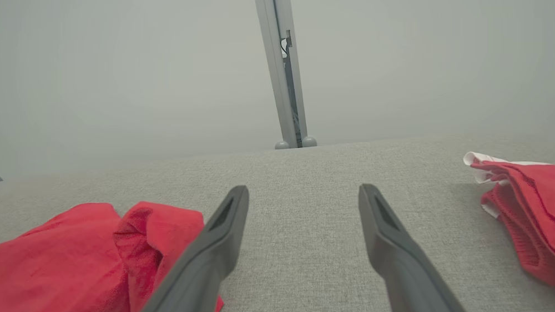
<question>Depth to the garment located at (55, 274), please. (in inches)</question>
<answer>8.8 inches</answer>
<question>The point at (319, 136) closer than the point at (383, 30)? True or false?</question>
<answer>False</answer>
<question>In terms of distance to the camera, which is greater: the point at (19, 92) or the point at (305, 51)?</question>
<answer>The point at (19, 92)</answer>
